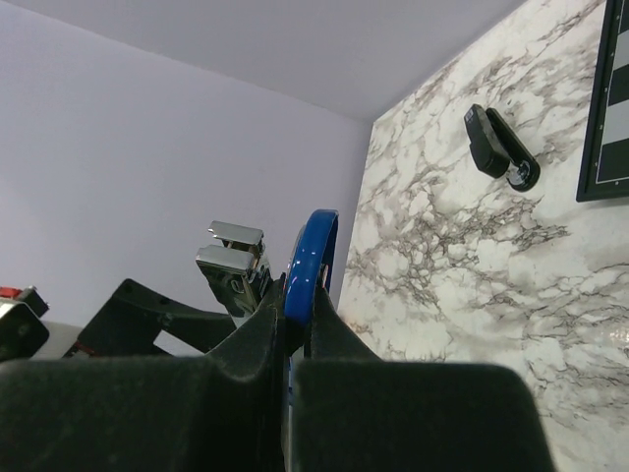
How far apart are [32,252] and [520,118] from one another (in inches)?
33.26

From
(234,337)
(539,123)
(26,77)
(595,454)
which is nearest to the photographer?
(234,337)

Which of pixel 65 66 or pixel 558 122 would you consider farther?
pixel 65 66

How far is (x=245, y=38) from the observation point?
2.378 ft

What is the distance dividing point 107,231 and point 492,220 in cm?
69.9

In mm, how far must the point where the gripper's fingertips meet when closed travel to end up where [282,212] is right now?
737

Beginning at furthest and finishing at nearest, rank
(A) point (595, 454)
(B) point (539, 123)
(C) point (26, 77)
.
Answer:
(C) point (26, 77) → (B) point (539, 123) → (A) point (595, 454)

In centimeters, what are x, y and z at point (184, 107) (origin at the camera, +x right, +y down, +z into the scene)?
(-28.8, -28.2, 83.2)

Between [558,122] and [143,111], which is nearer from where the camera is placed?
[558,122]

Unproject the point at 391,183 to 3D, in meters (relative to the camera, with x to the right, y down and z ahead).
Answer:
(0.148, -0.108, 0.765)

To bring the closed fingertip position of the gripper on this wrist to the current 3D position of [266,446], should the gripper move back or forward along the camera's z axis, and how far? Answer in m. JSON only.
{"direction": "back", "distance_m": 0.085}

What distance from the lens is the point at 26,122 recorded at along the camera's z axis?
737 mm

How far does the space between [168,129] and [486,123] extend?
25.02 inches

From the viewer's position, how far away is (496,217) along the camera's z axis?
467 mm

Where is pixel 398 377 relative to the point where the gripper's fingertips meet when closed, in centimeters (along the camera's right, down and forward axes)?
(1.3, -0.8, -11.6)

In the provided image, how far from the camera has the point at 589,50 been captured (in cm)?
39.8

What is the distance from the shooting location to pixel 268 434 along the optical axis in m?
0.061

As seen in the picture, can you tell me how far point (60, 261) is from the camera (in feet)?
2.413

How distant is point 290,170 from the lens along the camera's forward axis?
2.930ft

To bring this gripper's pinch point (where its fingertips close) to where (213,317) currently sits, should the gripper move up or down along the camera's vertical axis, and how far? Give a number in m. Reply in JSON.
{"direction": "down", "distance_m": 0.040}

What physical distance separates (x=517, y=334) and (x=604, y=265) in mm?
110

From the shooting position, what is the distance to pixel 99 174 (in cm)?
77.0

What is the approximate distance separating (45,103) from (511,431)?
94.9cm

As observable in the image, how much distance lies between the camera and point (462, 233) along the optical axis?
520 millimetres

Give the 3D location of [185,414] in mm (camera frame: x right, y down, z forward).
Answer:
(-11, 15, 32)

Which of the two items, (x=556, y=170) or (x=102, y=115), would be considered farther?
(x=102, y=115)

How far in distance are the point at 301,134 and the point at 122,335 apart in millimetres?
698
